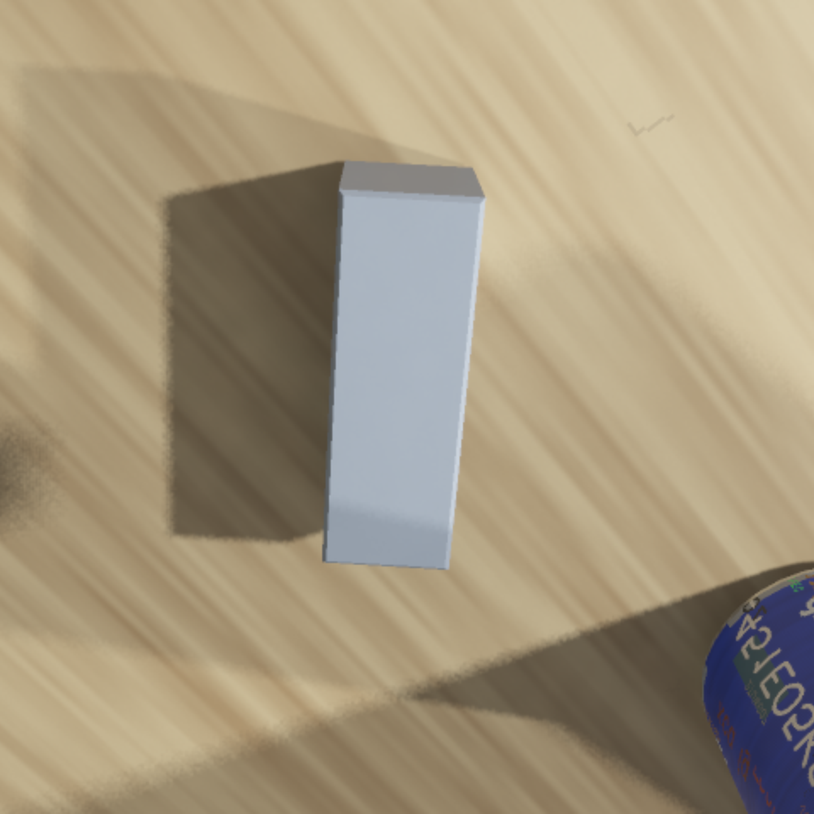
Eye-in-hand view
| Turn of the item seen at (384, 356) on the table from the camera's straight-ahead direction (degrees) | 6 |
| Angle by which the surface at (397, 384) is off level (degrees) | 0 |
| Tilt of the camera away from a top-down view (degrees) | 23 |
